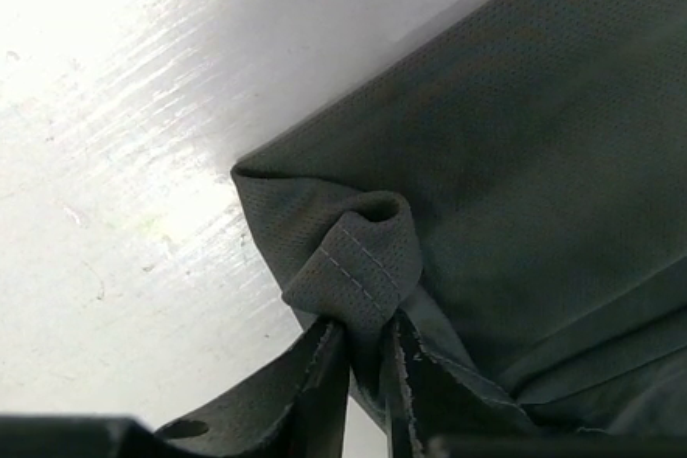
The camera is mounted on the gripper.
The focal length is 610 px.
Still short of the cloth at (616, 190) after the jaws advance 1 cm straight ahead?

yes

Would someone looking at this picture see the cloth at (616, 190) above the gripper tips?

yes

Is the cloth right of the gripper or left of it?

right

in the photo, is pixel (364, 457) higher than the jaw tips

no

